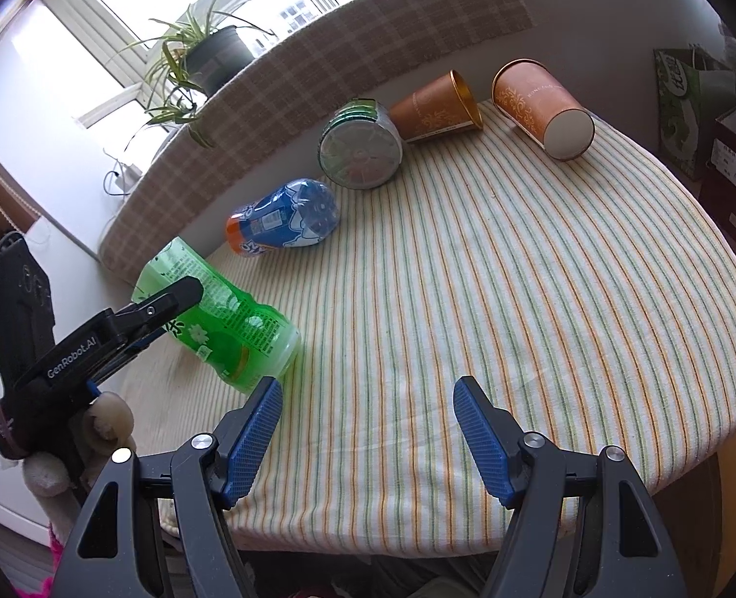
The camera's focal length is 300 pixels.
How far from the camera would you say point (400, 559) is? approx. 125 millimetres
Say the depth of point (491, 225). approx. 202 millimetres
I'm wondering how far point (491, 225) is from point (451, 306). approx. 71 millimetres
